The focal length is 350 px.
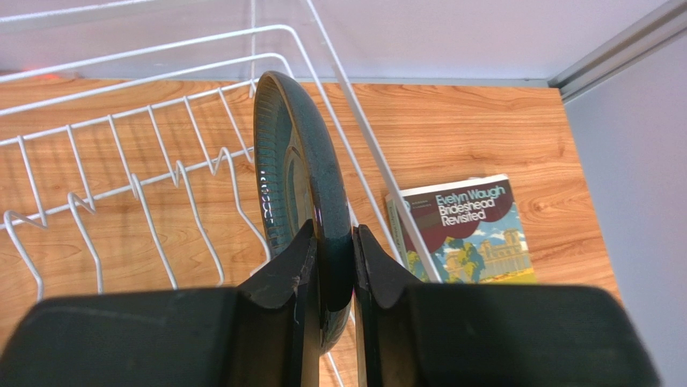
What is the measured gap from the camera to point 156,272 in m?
0.277

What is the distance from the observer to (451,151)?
0.381m

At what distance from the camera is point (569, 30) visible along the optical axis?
14.73 inches

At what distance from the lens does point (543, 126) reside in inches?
16.79

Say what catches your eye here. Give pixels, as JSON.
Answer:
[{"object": "dark grey-teal plate", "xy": [294, 160]}]

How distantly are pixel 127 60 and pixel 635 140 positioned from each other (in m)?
0.543

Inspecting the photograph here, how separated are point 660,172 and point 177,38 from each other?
51.3 centimetres

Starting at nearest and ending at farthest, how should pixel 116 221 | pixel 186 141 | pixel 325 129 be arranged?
pixel 325 129 < pixel 116 221 < pixel 186 141

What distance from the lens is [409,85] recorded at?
387mm

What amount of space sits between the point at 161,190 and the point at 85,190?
57 mm

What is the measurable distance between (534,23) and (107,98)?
42.0 centimetres

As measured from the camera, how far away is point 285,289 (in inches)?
3.22

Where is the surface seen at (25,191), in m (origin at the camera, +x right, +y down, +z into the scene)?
(-0.245, -0.001, 0.268)

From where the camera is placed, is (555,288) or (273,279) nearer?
(555,288)

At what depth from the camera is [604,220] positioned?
431mm

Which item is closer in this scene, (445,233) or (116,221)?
(116,221)

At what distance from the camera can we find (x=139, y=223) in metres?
0.283

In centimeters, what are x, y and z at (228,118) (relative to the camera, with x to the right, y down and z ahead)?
(-10.4, -6.9, 32.4)
